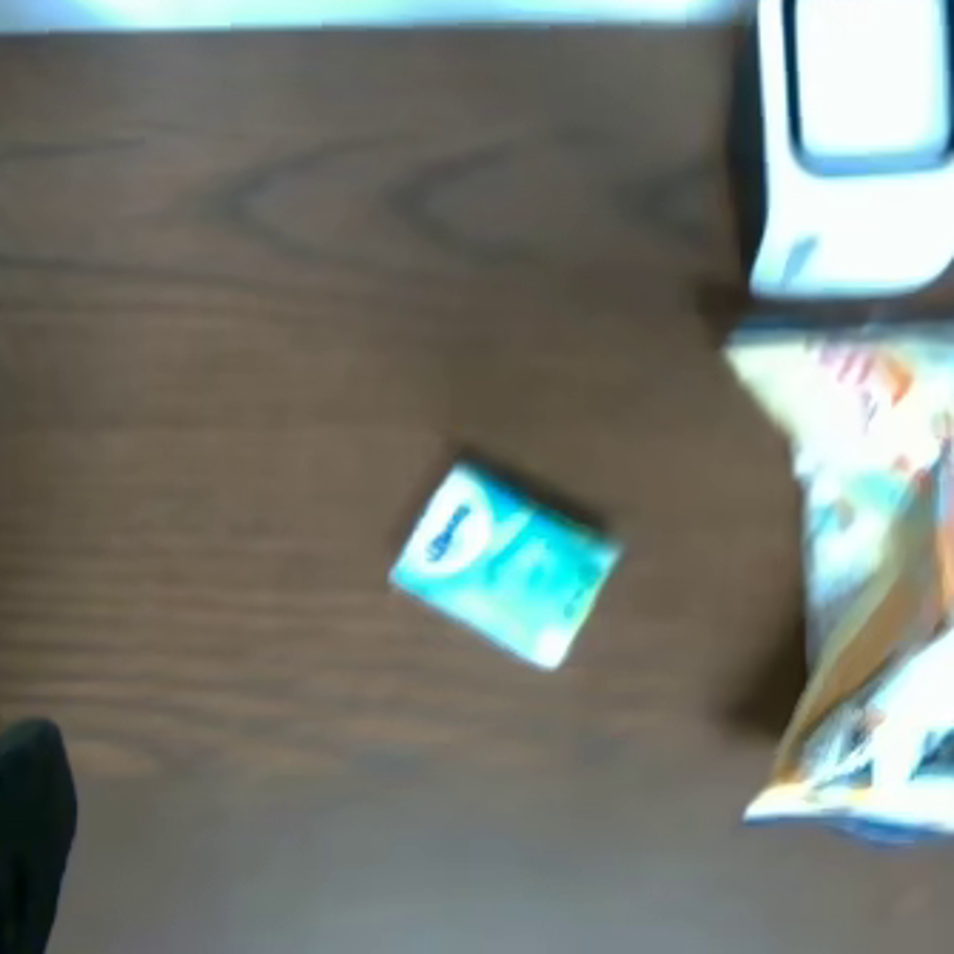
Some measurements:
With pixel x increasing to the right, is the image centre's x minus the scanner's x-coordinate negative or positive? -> negative
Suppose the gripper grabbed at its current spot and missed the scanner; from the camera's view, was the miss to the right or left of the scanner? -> left
